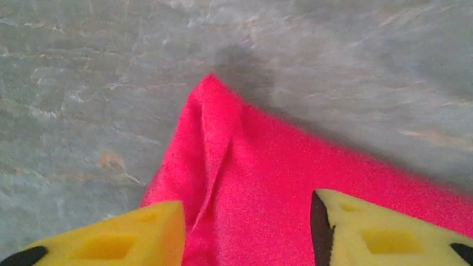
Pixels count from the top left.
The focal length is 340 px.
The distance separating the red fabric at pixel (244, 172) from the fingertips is 6 inches.
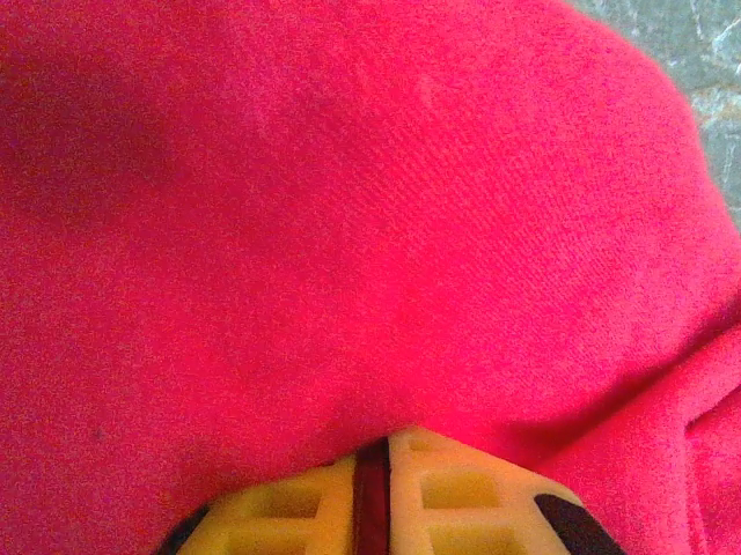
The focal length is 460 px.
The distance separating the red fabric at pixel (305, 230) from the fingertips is 2 inches.
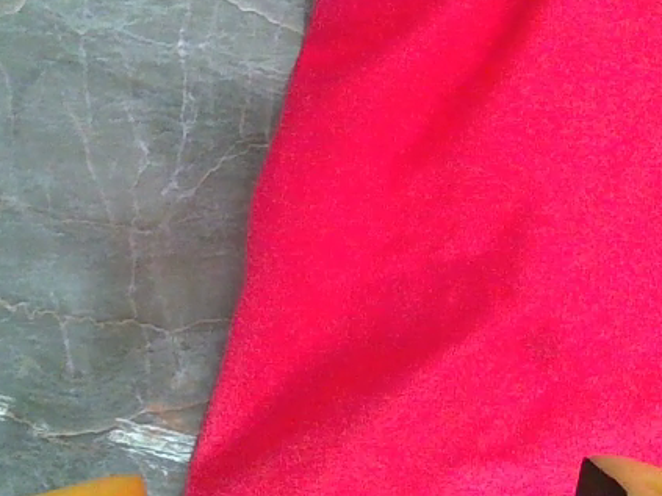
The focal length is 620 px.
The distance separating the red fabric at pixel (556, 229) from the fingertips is 4 inches.
